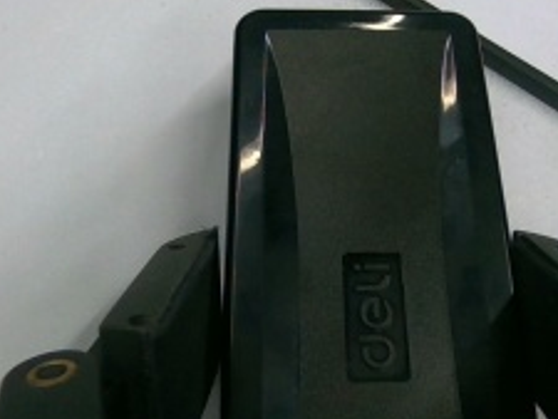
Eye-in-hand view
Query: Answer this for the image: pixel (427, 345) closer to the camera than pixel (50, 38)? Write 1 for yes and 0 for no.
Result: 1
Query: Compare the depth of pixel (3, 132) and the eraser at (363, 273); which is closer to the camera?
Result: Should be the eraser at (363, 273).
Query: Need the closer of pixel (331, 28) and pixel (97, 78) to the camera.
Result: The closer one is pixel (331, 28).
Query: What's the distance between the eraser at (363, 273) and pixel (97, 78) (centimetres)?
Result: It's about 9.5cm.
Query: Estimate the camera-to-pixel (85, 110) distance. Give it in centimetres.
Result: About 13.9cm from the camera.
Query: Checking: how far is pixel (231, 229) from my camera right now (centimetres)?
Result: Somewhere near 8.6cm.
